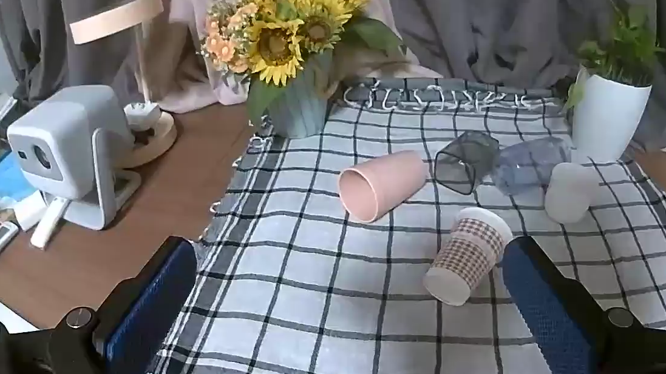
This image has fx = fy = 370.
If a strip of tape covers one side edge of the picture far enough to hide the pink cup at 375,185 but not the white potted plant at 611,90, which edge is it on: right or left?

left

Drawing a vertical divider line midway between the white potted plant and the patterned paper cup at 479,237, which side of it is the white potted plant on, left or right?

right

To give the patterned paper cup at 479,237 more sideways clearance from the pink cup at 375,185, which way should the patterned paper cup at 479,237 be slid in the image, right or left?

right

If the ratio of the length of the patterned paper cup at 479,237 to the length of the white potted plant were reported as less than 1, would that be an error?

no

